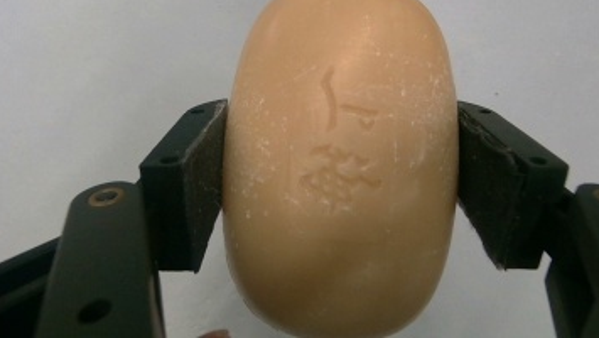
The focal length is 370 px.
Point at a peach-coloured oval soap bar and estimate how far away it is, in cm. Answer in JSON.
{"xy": [341, 139], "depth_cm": 7.9}
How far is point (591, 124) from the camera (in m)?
0.18
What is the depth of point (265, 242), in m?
0.08
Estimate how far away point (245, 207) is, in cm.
8.4
